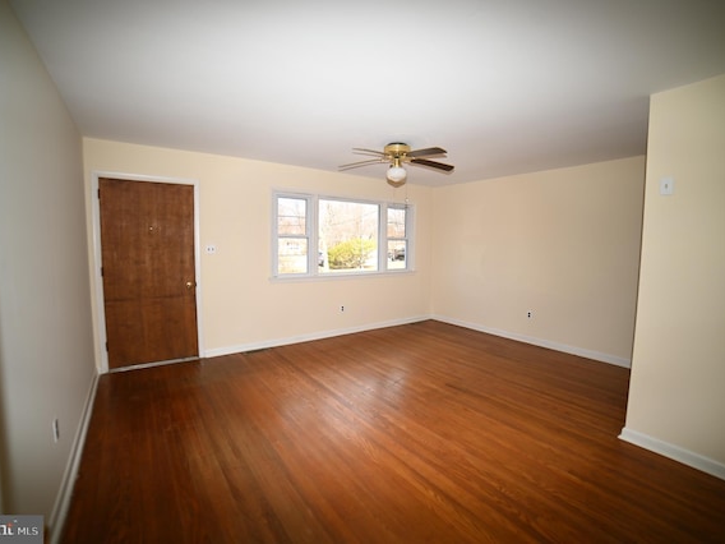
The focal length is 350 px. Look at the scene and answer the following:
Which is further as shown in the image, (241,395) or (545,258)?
(545,258)

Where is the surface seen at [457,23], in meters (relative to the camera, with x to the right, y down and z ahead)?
(0.45, -1.16, 1.62)

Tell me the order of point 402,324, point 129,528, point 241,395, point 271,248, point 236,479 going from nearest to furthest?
point 129,528 < point 236,479 < point 241,395 < point 271,248 < point 402,324

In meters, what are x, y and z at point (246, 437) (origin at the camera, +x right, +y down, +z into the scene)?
(-0.84, 1.20, 2.52)

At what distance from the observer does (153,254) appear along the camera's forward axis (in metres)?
3.90

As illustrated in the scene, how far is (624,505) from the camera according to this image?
1899 millimetres

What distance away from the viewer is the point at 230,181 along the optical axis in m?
4.25

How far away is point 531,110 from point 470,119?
452 millimetres

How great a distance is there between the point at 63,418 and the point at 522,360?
4.34 meters

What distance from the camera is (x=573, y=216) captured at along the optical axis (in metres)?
4.48

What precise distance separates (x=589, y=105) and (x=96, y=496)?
4029 mm

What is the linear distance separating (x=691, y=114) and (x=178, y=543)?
3807mm

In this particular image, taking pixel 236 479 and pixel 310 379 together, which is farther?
pixel 310 379

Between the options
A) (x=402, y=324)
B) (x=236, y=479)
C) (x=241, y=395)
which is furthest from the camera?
(x=402, y=324)

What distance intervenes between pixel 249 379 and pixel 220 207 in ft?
6.82

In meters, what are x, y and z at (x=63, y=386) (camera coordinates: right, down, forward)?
(-1.80, 0.69, 2.09)

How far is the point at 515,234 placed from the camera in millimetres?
5123

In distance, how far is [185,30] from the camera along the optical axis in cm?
169

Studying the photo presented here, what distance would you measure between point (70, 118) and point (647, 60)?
4.09m

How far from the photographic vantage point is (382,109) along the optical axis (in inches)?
104

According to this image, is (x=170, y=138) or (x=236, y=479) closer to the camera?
(x=236, y=479)

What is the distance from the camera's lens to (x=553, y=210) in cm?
468

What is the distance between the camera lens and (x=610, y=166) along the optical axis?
4.11 m
